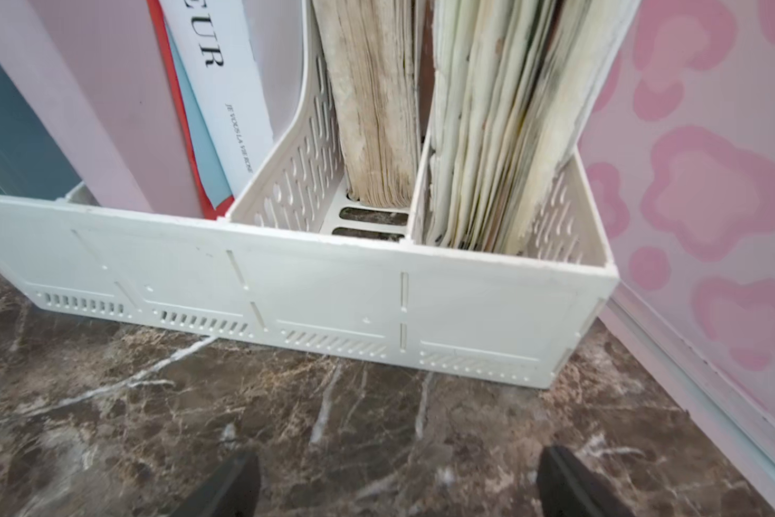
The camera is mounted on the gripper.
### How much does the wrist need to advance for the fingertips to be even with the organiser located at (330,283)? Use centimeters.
8.1 cm.

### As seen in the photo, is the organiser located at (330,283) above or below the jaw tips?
Above.

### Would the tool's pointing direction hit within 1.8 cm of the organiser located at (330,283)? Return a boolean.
False

